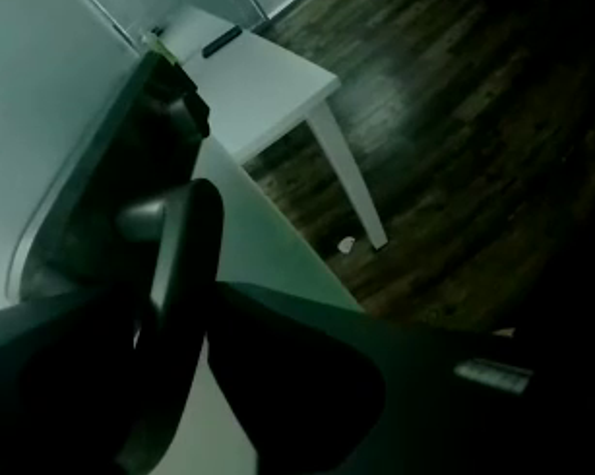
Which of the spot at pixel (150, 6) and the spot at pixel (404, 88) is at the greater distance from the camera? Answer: The spot at pixel (150, 6).
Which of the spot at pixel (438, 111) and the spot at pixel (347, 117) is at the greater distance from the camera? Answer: The spot at pixel (347, 117).
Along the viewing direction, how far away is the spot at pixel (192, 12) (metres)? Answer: 1.22 metres.
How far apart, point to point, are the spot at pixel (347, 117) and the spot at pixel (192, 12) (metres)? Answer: 1.03 metres.
